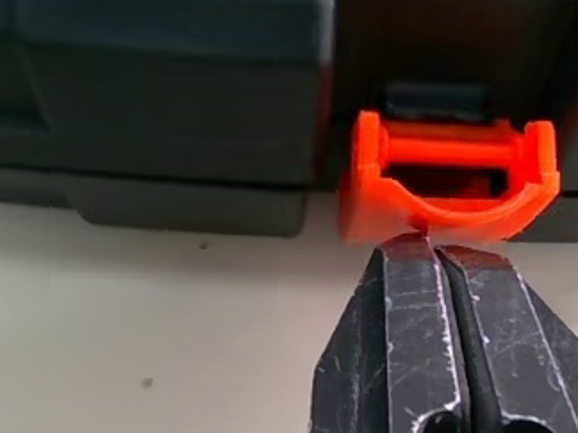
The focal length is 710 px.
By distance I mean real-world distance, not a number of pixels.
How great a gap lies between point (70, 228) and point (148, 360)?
0.031m

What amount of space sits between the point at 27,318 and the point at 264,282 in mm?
41

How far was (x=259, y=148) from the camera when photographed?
0.106 m

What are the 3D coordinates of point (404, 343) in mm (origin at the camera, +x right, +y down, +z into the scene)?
(11, 12, 68)

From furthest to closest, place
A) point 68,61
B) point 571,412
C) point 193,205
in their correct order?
point 193,205 → point 68,61 → point 571,412

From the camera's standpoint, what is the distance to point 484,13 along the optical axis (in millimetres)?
90

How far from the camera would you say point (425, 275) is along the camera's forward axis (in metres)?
0.079

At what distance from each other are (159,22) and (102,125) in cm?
2.1

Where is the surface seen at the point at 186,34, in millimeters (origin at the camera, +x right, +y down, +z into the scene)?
(-12, -22, 87)

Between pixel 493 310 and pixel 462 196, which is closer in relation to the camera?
pixel 493 310

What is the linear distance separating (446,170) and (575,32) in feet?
0.086

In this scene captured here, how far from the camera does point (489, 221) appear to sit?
92 mm

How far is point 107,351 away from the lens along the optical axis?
0.125 meters

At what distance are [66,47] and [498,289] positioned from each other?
0.190 ft

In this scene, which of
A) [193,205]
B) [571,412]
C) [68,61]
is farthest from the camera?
[193,205]

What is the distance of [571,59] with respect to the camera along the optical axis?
0.091 m

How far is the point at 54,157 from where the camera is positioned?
4.44 inches

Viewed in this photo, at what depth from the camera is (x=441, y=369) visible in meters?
0.065

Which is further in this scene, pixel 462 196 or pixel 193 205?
pixel 193 205

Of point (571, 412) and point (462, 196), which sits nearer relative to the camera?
point (571, 412)

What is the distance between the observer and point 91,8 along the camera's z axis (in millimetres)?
88

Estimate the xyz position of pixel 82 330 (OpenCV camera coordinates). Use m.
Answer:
(-0.035, 0.020, 0.127)
